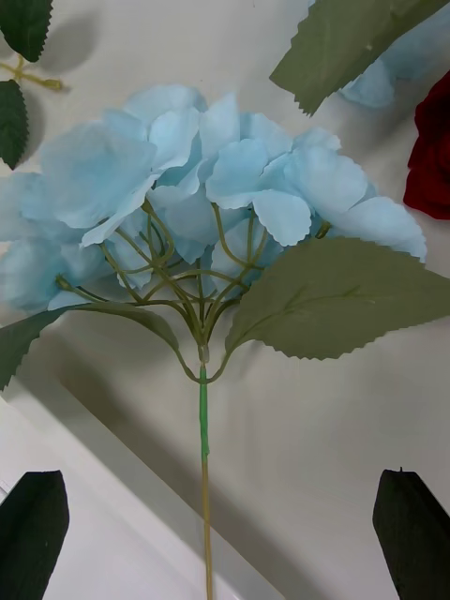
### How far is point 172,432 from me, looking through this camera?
212 mm

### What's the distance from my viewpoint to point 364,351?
204 mm

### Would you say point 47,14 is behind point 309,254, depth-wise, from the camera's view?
yes

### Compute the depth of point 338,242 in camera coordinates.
150 mm

